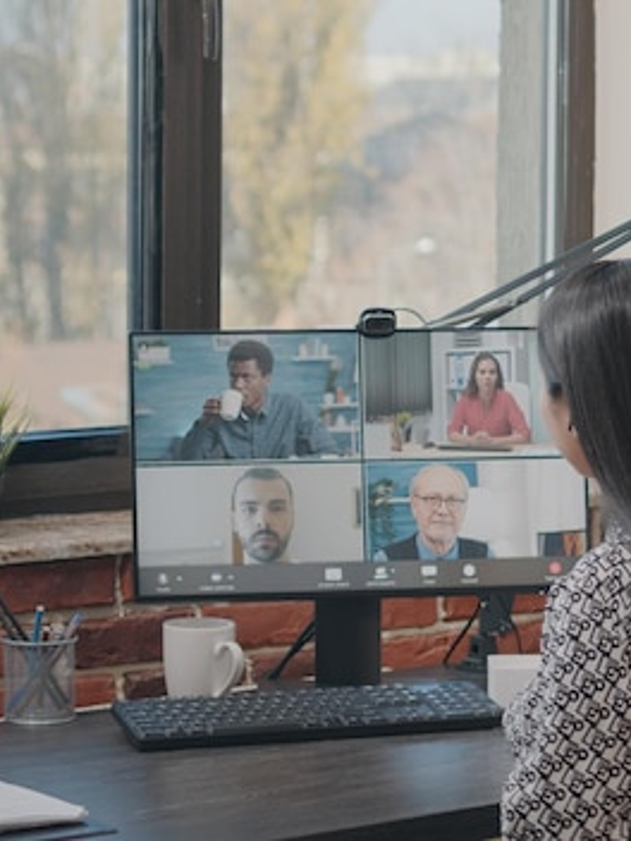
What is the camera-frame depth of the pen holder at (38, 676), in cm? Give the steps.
Edge pixels: (38, 641), (38, 725)
Actual size across the line of sight ≈ 10.0 cm
Size in the image = 725 - 641 = 84 px
Focal length ≈ 2200 px
Depth = focal length · actual size / size in the image = 2200 · 10.0 / 84 = 261.9 cm
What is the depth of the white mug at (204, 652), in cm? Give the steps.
Edge pixels: (162, 657), (246, 657)
Actual size across the line of sight ≈ 10.4 cm
Size in the image = 246 - 162 = 84 px
Depth = focal length · actual size / size in the image = 2200 · 10.4 / 84 = 272.4 cm
